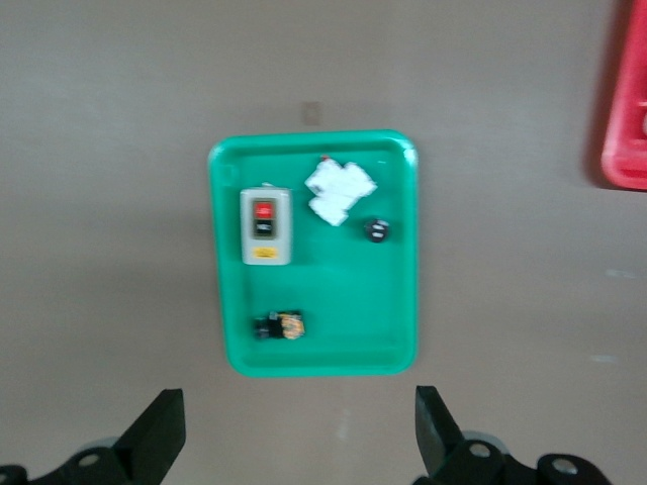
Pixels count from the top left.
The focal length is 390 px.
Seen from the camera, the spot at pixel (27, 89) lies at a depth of 518 millimetres.
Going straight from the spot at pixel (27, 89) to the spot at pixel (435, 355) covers 668 millimetres.
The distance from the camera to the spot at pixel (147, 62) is 506 millimetres.
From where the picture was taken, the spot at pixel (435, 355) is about 567 millimetres away.
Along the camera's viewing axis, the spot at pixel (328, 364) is 557 millimetres out.
